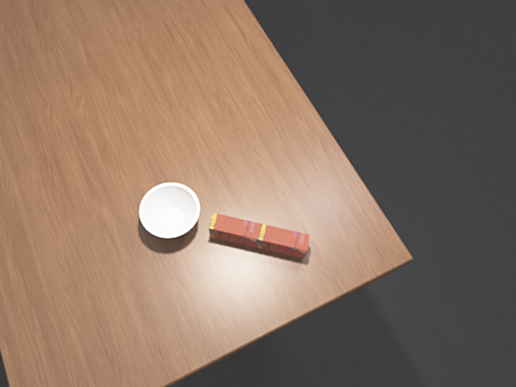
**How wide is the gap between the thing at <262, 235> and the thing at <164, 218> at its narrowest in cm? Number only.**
2.0

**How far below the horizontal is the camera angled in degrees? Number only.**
65

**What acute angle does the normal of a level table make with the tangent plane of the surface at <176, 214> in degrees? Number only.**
90

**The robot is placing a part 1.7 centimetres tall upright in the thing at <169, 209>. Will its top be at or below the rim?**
Yes

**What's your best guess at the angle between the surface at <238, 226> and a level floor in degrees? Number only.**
0

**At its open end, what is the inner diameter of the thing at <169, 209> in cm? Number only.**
7.8

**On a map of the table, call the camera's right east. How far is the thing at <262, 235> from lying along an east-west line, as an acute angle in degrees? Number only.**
13

